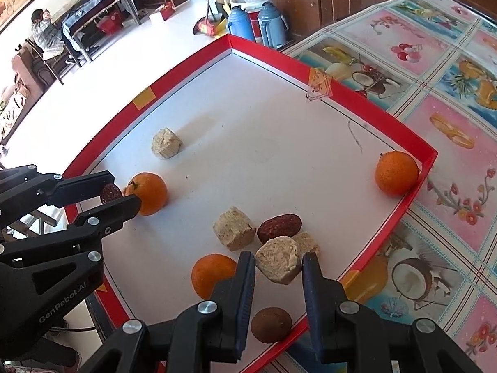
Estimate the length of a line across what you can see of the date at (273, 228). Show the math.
Real size ≈ 3.1 cm
Opposite edges: (257, 233), (301, 222)
Size in pixels = √((301 - 257)² + (233 - 222)²) = 45 px
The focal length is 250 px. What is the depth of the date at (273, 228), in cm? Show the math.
Distance = focal length · real size / size in pixels = 250 · 3.1 / 45 = 17.2 cm
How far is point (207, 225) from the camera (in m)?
0.187
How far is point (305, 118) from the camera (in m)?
0.220
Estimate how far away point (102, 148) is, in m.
0.228
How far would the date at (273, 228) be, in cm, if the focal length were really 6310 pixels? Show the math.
Distance = focal length · real size / size in pixels = 6310 · 3.1 / 45 = 434.7 cm
